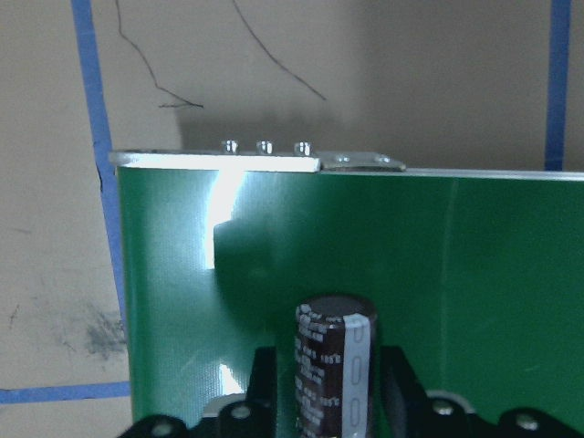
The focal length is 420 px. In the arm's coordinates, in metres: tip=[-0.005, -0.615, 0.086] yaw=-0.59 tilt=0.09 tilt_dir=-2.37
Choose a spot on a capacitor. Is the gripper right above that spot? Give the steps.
Capacitor: pixel (335, 335)
Where the gripper would land: (327, 372)
Offset right in the picture ≈ 0.002 m
Offset up in the picture ≈ 0.021 m
Picture right, in the arm's axes = (cos(yaw), sin(yaw)) = (cos(-0.59), sin(-0.59)) = (0.831, -0.556)
Picture up, in the arm's axes = (-sin(yaw), cos(yaw)) = (0.556, 0.831)
Move = offset right · picture right + offset up · picture up = 0.002 · (0.831, -0.556) + 0.021 · (0.556, 0.831) = (0.013, 0.016) m
New position = tip + move = (-0.005, -0.615) + (0.013, 0.016) = (0.008, -0.599) m
Distance to move = √(0.013² + 0.016²) = 0.021 m
Lined up (within 0.02 m)? 0.021 ≥ 0.02, so no
